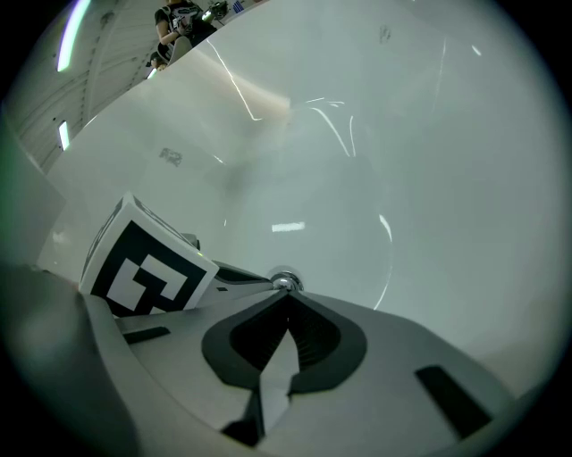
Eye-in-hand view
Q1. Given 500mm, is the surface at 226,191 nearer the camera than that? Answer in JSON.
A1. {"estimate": true}

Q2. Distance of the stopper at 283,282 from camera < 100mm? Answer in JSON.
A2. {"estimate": false}

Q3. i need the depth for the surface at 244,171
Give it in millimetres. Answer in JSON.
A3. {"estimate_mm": 380}

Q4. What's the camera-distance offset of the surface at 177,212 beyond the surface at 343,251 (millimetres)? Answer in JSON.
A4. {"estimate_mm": 76}

